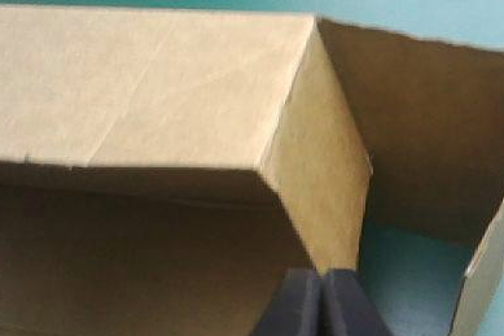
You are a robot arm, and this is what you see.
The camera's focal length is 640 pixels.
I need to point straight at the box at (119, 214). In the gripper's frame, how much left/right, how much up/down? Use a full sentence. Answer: Aligning the claw with the box at (119, 214) in the tool frame takes 13.5 cm to the left and 12.7 cm down.
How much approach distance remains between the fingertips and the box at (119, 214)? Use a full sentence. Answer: In the pointing direction, the distance still to close between the jaws and the box at (119, 214) is 29.3 cm.
